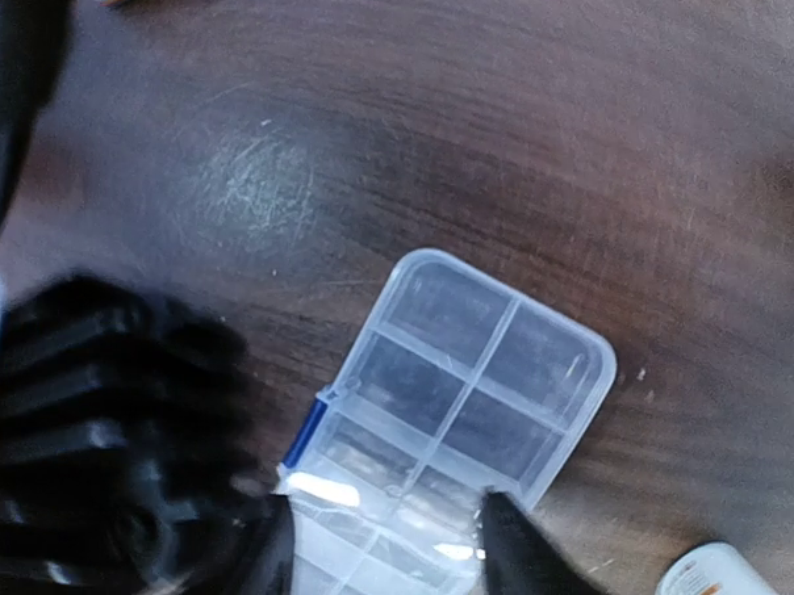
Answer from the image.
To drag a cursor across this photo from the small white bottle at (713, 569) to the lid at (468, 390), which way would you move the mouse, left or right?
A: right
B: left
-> B
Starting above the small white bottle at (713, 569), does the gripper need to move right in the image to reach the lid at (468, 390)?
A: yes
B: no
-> B
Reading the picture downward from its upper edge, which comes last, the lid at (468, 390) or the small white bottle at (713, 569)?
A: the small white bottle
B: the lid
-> A
